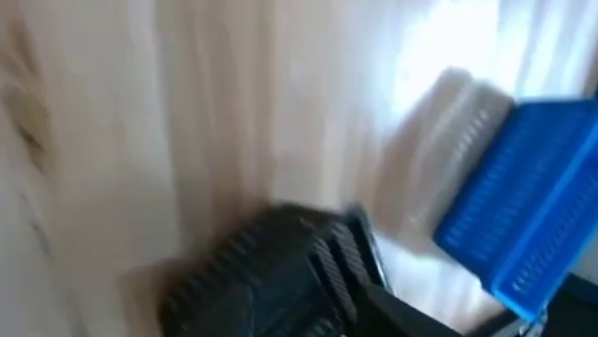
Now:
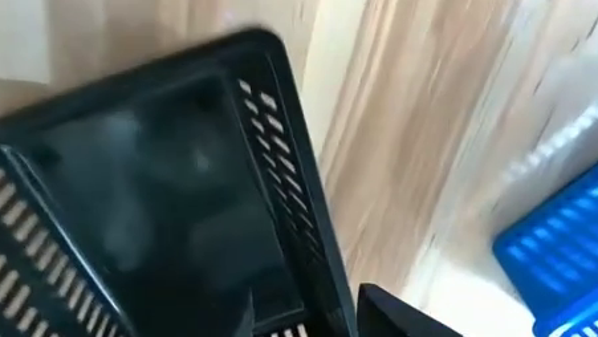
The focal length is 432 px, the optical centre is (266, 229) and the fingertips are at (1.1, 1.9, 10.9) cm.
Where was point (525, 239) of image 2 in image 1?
[453, 229]
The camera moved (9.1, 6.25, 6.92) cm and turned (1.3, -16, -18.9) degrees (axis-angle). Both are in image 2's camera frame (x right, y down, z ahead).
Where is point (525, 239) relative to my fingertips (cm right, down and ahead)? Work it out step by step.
Same point in image 1: (453, 229)
Lens distortion: small
Corrected for the turn = (453, 229) rotated by (-1.3, 16, 18.9) degrees = (604, 334)
Shift in y = 334 - 239 = 95 px
Pixels from centre = 334 - 229 = 105 px
Depth = (focal length * move down - pixels from centre * move ahead) / shift = (432 * 6.25 - 105 * 6.92) / 95 = (2700 - 726.6) / 95 = 1973.4 / 95 = 20.8 cm
Right of the camera = (x - centre x) * depth / focal length = (525 - 266) * 20.8 / 432 = 12.5 cm
Down from the camera = (y - centre y) * depth / focal length = (239 - 229) * 20.8 / 432 = 0.5 cm
From the fingertips = (right, down, depth) - fingertips = (12.5, 0.5, 20.8) - (1.1, 1.9, 10.9) = (11.4, -1.4, 9.9) cm
Between the fingers? no
